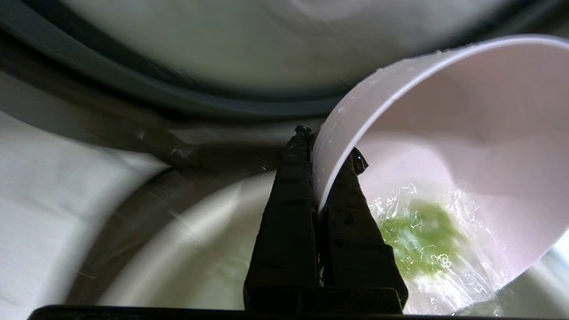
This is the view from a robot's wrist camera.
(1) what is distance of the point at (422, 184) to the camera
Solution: 17.1 cm
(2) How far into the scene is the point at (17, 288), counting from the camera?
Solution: 24.8 cm
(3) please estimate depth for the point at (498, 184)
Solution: 16.1 cm
